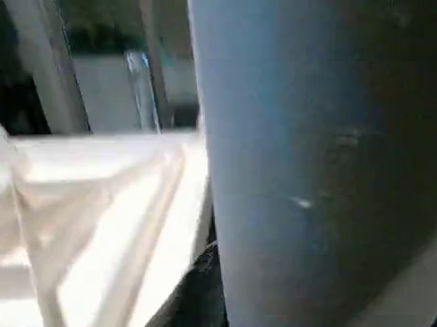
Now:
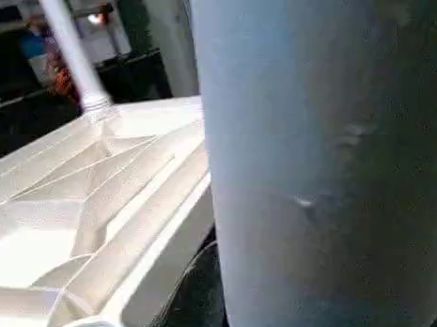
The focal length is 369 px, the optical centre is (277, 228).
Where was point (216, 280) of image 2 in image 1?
on the gripper
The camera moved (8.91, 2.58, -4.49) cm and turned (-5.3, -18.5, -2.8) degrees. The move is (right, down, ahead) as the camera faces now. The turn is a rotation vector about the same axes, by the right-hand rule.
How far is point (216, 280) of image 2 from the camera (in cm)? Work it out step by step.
In image 1: it moves with the camera, so can't triangulate
Estimated depth: about 8.1 cm
